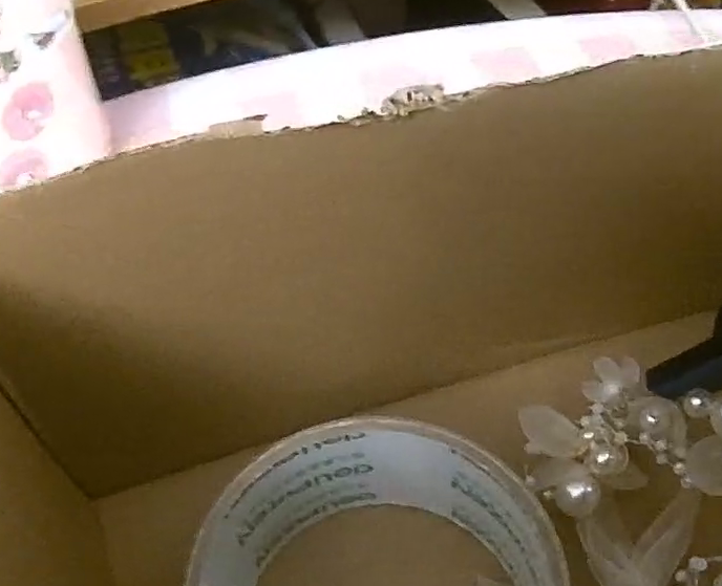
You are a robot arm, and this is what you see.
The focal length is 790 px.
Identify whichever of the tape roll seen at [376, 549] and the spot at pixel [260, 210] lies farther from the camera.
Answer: tape roll seen at [376, 549]
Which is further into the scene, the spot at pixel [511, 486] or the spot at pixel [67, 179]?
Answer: spot at pixel [511, 486]
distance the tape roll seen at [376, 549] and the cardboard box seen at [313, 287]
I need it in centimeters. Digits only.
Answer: 7.2
